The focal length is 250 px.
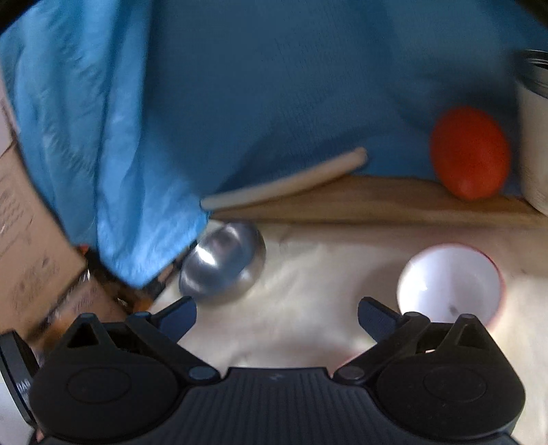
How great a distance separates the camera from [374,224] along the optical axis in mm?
263

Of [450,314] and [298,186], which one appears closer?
[450,314]

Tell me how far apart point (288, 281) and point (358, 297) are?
89 millimetres

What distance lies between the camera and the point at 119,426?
0.031m

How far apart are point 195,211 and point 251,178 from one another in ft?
0.345

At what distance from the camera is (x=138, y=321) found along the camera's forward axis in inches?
3.10

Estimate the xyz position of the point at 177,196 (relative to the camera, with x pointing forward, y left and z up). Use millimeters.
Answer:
(349, 148, 58)

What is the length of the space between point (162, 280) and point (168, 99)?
279 mm

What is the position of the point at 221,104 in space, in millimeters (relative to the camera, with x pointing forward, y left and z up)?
(262, 67, 154)

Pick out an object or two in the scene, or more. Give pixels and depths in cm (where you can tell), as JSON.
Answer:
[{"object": "white container", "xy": [534, 137]}, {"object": "wooden ledge", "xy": [377, 205], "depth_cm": 21.1}, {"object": "orange ball", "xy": [471, 152], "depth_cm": 12.8}, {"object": "pale stick", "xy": [284, 185], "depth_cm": 28.3}, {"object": "steel bowl", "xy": [223, 264], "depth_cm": 34.1}]

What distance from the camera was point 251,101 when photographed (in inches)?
9.92

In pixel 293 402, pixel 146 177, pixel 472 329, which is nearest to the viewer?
pixel 293 402

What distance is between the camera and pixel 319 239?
30.5 centimetres

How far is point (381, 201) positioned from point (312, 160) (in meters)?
0.106

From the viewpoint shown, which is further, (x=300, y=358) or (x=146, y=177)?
(x=146, y=177)

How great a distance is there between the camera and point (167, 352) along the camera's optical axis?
0.064 meters

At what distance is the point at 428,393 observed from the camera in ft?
0.137

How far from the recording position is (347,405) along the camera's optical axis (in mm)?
43
